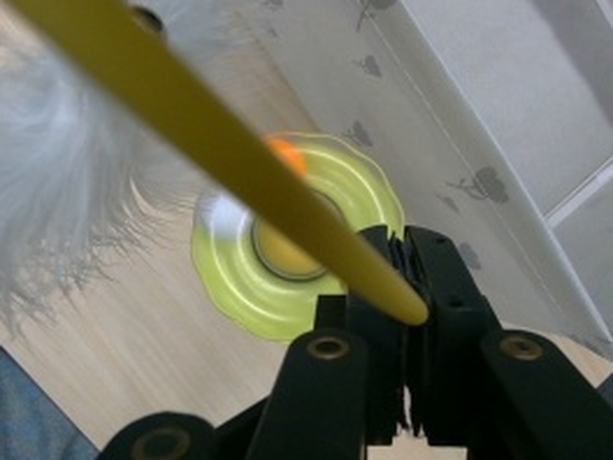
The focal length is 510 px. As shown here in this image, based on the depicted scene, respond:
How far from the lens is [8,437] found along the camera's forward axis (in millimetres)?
381

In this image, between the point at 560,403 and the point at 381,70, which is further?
the point at 381,70

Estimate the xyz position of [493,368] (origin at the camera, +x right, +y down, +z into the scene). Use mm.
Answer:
(25, 19, 66)

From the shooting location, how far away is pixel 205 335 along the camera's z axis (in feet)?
1.257

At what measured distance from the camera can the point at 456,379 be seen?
0.078 metres

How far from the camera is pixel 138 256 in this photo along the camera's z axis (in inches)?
14.75

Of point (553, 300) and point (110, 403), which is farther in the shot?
point (110, 403)

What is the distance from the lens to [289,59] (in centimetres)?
34.7

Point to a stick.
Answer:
(198, 121)

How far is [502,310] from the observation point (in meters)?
0.301

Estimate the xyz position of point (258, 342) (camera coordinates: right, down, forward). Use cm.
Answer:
(-3.6, 8.6, 39.0)

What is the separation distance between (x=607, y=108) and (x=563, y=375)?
450mm

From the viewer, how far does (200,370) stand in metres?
0.383

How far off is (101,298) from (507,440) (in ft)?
1.169

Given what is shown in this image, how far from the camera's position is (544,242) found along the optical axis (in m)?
0.211

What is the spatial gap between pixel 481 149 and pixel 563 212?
253mm

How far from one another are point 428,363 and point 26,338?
1.180ft

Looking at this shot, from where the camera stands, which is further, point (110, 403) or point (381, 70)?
point (110, 403)
